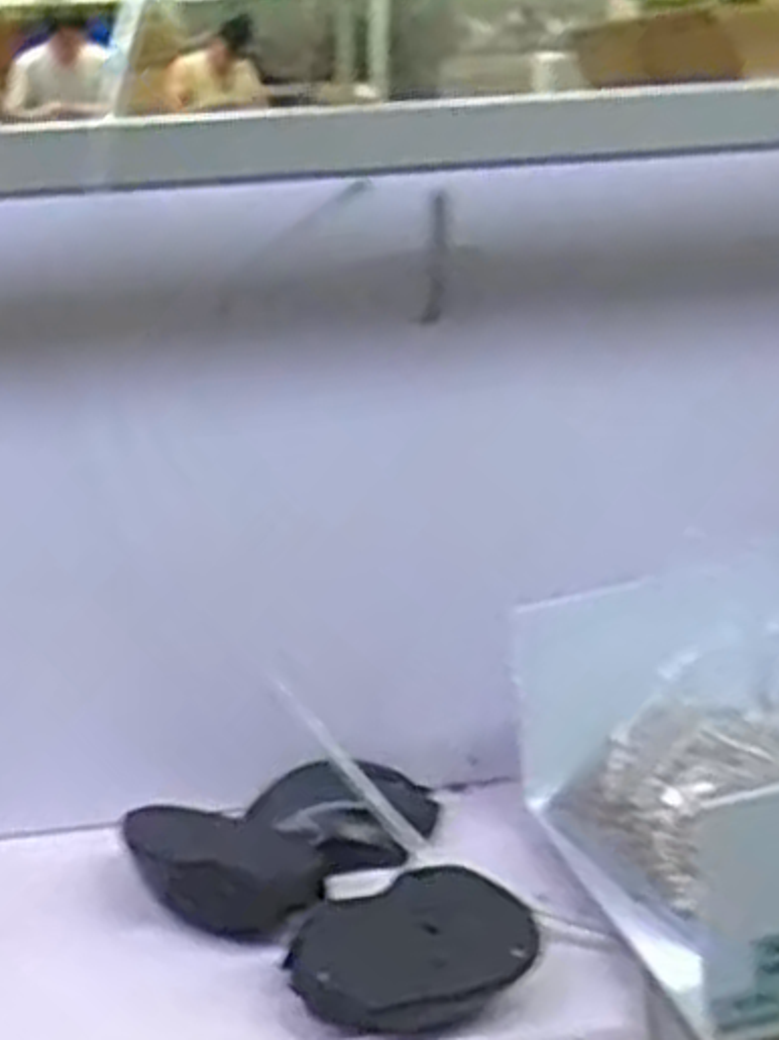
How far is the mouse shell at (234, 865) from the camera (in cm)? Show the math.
Endpoints: (121, 838), (322, 889)
Actual size ≈ 11.0 cm
Apparent size = √((322 - 121)² + (889 - 838)²) = 207 px
Focal length ≈ 1400 px
Depth = focal length · actual size / apparent size = 1400 · 11.0 / 207 = 74.4 cm
